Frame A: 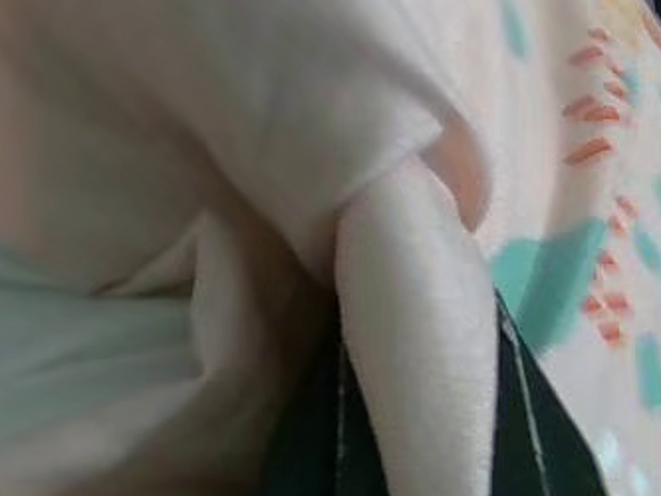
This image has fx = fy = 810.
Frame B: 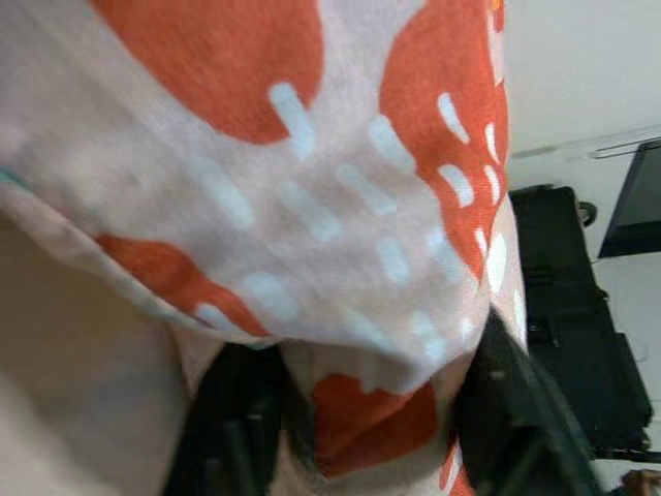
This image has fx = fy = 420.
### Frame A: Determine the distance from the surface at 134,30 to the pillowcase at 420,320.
4.3 cm

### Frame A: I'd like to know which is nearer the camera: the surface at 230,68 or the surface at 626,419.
the surface at 230,68

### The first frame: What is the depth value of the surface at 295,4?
7.8 cm

